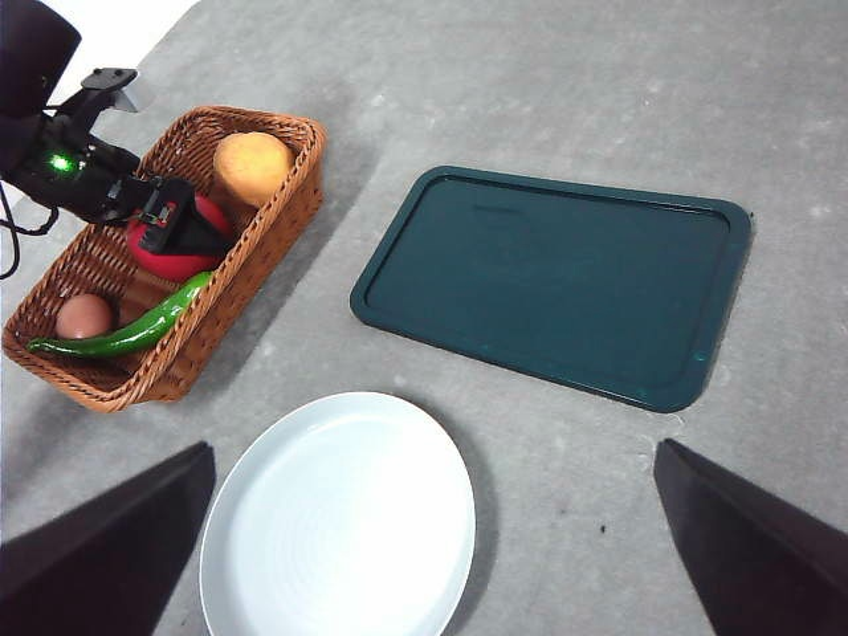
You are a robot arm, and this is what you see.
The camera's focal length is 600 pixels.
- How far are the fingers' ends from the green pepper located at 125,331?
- I'd put it at 44.9 cm.
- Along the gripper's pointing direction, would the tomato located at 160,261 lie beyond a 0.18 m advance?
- Yes.
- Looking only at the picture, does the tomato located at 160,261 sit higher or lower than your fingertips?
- In the picture, the tomato located at 160,261 appears higher than the fingertips.
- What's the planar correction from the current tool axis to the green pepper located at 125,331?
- Go 25.4 cm left and 11.8 cm down.
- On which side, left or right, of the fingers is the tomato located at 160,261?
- left
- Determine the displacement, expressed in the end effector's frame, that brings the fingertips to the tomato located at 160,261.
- It's 22.6 cm left, 6.5 cm down and 37.5 cm forward.
